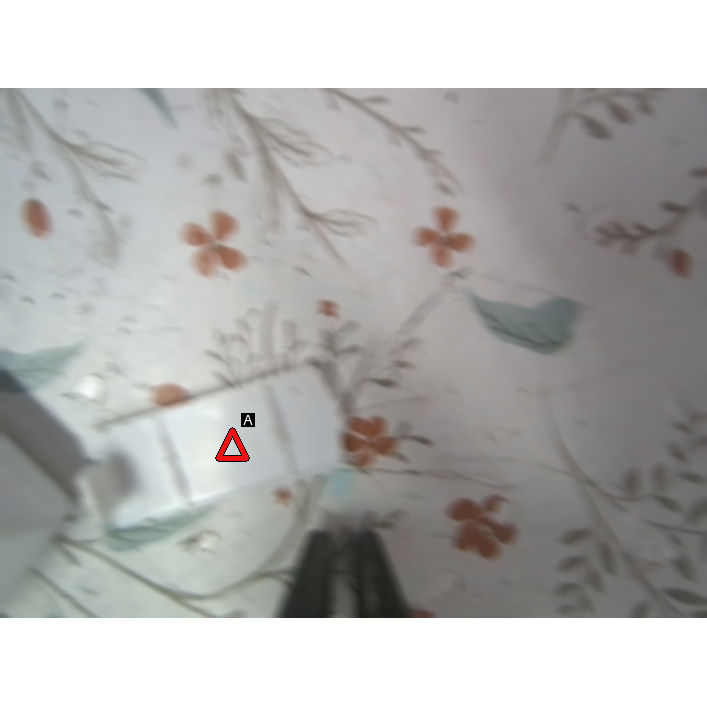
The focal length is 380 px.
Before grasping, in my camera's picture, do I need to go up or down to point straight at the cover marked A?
Nudge it up.
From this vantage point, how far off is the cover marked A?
About 0.095 m from the camera.
